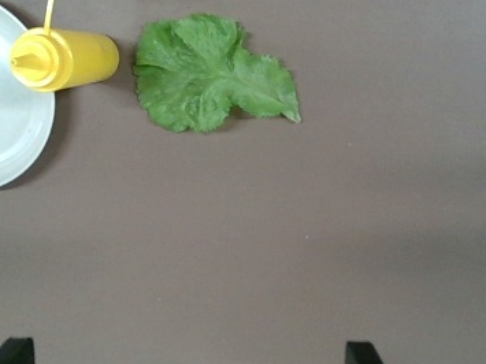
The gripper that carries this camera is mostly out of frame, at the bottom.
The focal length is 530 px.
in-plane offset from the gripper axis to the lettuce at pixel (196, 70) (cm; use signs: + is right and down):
-1.7, -10.6
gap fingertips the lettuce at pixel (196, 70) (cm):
37.5
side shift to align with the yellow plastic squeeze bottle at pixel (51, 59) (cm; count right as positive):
-11.3
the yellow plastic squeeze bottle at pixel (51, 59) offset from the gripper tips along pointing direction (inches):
8.9
